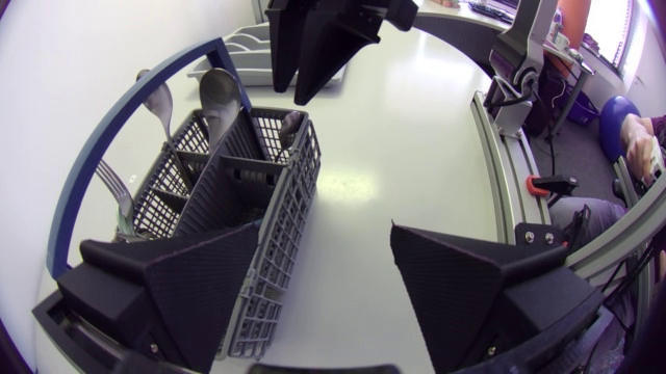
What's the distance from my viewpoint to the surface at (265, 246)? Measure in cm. I'd say 16.2cm.
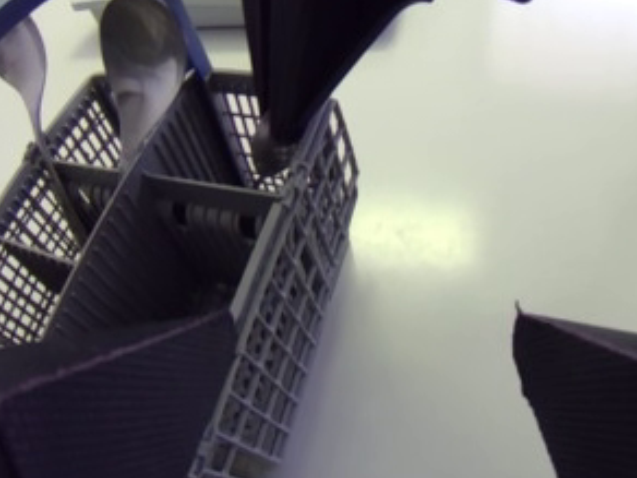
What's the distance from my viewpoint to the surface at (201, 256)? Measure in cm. I'd say 25.9cm.
